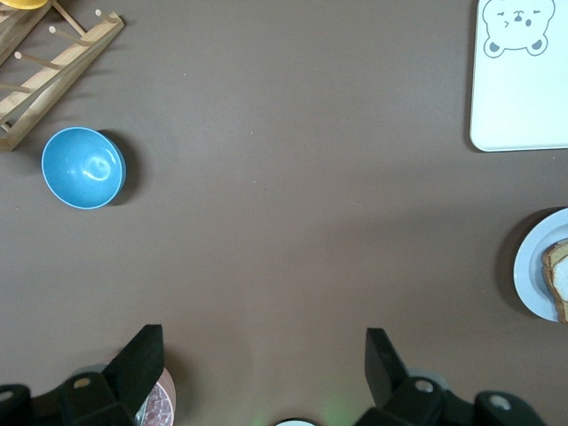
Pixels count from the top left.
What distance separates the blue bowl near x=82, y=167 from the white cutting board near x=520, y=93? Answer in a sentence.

The Euclidean distance from the blue bowl near x=82, y=167 to the white cutting board near x=520, y=93 measures 77.3 centimetres.

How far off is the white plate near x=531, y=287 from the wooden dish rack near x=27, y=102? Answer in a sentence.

The straight-line distance between the wooden dish rack near x=27, y=102 and the white plate near x=531, y=287 is 92.6 centimetres.

